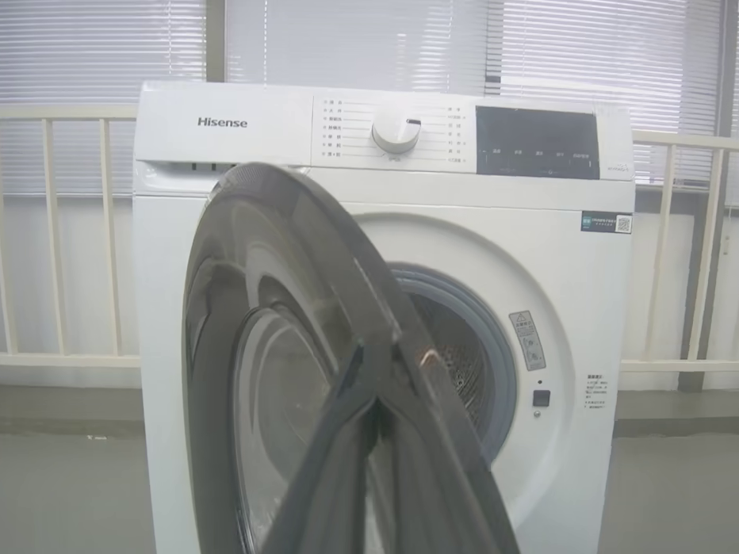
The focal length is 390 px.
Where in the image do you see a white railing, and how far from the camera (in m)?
(0, 227), 1.087 m

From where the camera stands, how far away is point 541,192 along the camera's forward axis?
1.408ft

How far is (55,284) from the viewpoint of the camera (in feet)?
3.676

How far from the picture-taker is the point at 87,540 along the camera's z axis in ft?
2.671

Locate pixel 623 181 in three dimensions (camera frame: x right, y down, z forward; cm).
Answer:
(29.0, -11.0, 42.8)

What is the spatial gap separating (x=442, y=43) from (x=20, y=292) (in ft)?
4.668

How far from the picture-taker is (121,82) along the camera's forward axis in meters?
1.083

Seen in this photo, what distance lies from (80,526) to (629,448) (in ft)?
4.627

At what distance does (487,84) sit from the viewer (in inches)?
44.40

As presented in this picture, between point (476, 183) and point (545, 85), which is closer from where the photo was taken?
point (476, 183)

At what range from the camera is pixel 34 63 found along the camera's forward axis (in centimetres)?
106.5

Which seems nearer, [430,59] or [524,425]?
[524,425]

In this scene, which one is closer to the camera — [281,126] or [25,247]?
[281,126]

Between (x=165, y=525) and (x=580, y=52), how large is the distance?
1456 millimetres

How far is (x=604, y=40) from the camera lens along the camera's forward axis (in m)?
1.103

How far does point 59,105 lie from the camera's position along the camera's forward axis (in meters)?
1.088

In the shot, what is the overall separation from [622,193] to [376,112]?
29.3 cm

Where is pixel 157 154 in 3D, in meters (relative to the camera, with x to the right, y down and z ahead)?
(-0.229, -0.132, 0.426)
